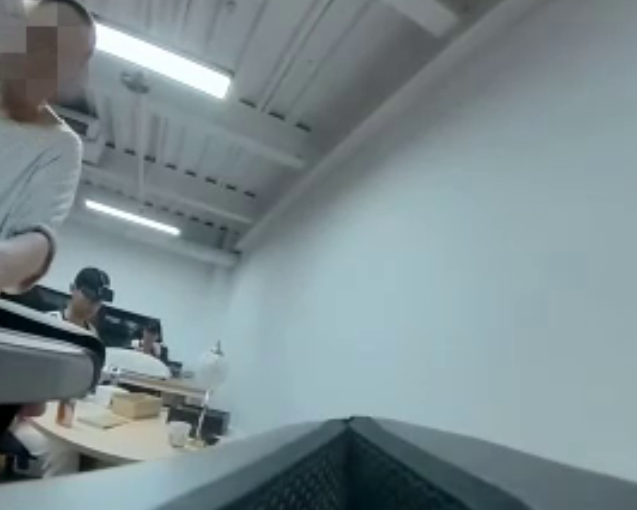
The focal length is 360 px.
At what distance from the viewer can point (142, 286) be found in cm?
465.5

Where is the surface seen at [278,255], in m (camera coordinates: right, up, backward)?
(-0.351, 0.000, -3.207)

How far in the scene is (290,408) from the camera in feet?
7.048

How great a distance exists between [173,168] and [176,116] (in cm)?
159.4

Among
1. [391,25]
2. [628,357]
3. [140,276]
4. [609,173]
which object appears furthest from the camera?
[140,276]

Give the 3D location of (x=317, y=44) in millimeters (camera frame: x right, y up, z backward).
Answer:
(-27, 1341, -2112)

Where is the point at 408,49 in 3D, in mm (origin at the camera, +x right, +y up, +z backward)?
(499, 1188, -1865)

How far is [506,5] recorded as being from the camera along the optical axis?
3.932 feet

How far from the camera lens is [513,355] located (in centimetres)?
92.7

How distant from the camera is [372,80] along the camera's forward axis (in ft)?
7.257

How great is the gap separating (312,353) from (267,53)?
1.977 meters

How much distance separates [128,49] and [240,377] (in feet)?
9.145

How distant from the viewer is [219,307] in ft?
16.105

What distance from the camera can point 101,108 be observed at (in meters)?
3.170

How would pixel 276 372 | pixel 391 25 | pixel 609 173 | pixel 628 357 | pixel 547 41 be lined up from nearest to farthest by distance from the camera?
pixel 628 357 < pixel 609 173 < pixel 547 41 < pixel 391 25 < pixel 276 372

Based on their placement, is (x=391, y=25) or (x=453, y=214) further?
(x=391, y=25)

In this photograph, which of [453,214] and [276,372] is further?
[276,372]

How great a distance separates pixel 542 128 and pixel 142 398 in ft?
6.363

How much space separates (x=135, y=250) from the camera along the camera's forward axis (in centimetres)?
469.0

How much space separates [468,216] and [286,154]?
6.333 feet

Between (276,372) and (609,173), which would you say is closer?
(609,173)

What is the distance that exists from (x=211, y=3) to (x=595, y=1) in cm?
204.2

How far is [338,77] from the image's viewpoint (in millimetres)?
2334
